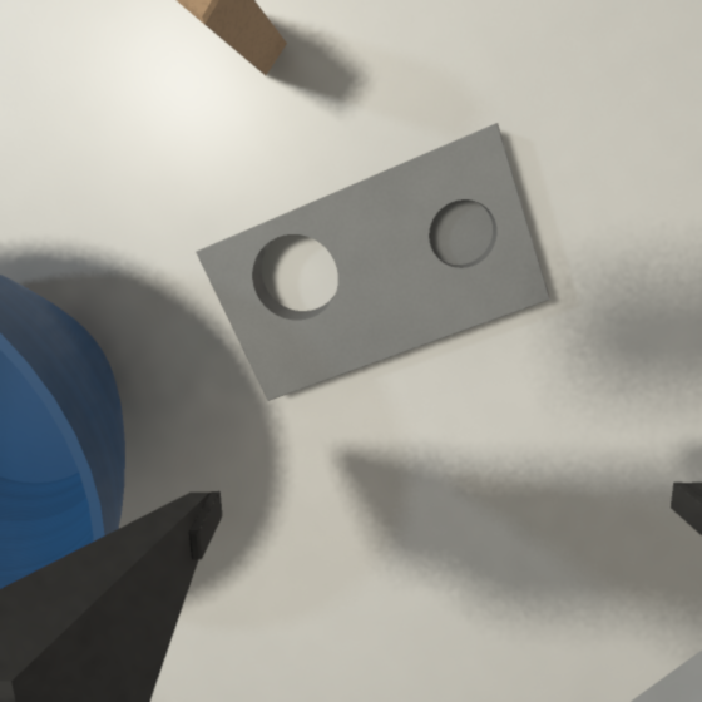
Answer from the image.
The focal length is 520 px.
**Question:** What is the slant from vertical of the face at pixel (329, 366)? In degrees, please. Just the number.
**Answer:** 90

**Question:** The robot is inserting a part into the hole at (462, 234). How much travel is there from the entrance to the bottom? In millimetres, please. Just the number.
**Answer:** 6

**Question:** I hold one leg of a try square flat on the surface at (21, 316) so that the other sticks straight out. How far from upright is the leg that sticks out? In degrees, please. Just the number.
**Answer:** 72

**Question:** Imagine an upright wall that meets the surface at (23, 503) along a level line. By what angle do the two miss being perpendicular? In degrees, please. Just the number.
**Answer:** 60

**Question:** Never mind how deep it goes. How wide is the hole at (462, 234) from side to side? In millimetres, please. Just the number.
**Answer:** 19

